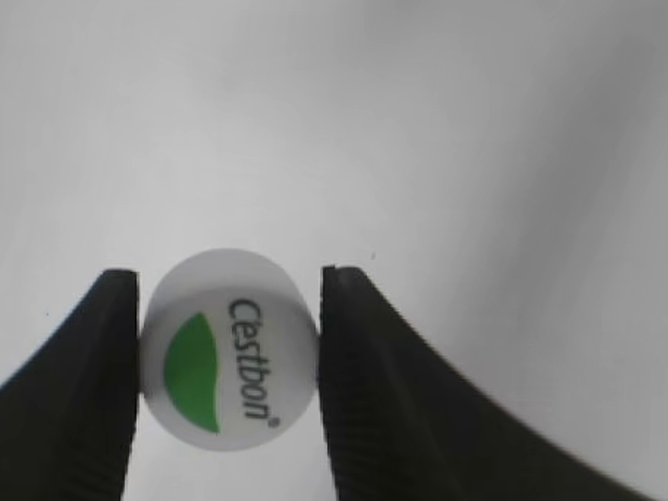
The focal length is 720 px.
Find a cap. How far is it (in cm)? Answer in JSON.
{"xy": [229, 360], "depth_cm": 11.6}
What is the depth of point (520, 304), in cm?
27.2
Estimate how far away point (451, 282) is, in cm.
27.5
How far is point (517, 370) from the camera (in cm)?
27.7
